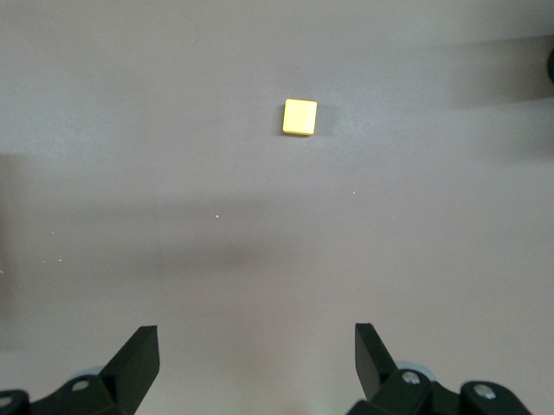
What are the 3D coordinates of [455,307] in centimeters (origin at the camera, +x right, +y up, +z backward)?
(32.4, -18.1, -61.0)

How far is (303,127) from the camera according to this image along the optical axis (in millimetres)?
531

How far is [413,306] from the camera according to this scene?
24.15 inches

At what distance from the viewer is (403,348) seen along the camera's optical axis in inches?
24.72

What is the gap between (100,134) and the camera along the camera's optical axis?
589mm

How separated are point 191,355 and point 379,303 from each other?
14.73 inches

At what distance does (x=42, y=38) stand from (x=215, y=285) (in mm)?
524

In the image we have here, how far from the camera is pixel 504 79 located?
21.39 inches

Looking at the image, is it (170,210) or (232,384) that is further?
(232,384)

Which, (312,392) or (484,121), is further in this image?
(312,392)

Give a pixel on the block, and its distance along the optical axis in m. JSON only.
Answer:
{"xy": [300, 118], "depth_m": 0.529}

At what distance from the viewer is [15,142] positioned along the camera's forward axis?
0.60 metres

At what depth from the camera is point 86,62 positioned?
0.57 meters

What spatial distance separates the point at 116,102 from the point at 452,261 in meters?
0.66

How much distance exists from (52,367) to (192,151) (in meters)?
0.53

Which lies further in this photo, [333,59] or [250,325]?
[250,325]

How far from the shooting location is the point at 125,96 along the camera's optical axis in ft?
1.89

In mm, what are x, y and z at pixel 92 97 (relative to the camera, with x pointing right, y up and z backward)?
(-326, 195, -579)
